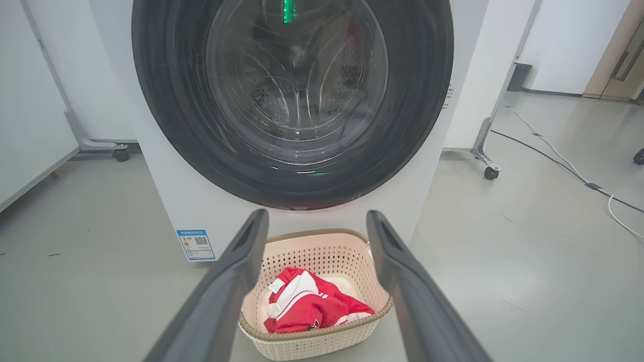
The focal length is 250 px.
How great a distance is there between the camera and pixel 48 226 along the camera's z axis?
0.719 meters

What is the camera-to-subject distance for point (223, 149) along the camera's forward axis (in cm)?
44.4

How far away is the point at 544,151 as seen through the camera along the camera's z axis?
1393 mm

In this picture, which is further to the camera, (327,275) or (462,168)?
(462,168)

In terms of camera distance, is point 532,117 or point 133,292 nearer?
point 133,292

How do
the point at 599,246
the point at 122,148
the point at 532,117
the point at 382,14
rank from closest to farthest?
the point at 382,14, the point at 599,246, the point at 122,148, the point at 532,117

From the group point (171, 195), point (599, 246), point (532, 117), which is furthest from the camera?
point (532, 117)

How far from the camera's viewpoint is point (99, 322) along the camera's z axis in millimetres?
501

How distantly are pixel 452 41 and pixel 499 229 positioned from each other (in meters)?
0.718

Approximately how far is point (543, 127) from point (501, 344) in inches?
72.93

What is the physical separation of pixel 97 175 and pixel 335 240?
1.031 m

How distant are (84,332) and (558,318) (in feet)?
3.440

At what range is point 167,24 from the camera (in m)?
0.339

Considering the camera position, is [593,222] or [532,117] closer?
[593,222]

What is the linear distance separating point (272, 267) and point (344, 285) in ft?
0.581

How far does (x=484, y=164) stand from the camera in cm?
120.8

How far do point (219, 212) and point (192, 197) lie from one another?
63mm

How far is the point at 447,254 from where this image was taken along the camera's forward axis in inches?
27.96

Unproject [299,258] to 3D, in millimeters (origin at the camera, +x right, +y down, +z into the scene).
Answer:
(-54, 189, 578)

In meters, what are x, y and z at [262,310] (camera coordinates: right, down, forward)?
(-0.120, 0.268, 0.496)

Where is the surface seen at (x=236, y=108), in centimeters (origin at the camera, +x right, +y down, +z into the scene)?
(-15.7, -12.6, 45.3)

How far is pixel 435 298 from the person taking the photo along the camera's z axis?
6.4cm

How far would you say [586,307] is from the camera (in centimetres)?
58.0
